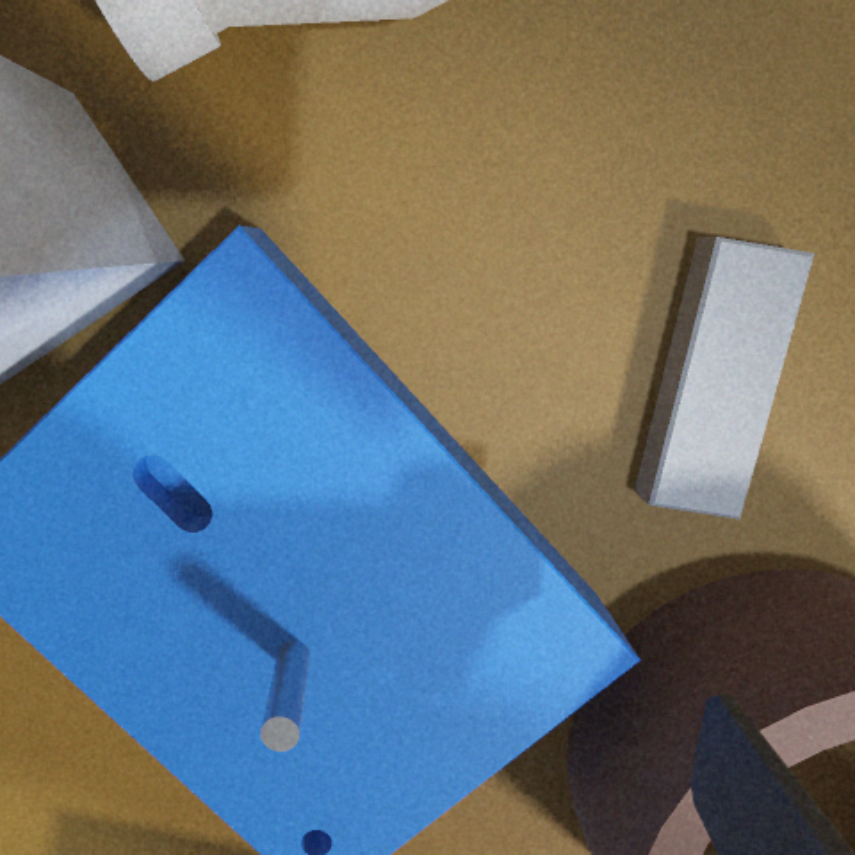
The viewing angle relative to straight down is 13 deg.
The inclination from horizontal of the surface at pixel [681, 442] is 0 deg.
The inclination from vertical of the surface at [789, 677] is 0 deg.
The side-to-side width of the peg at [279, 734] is 0.006 meters.
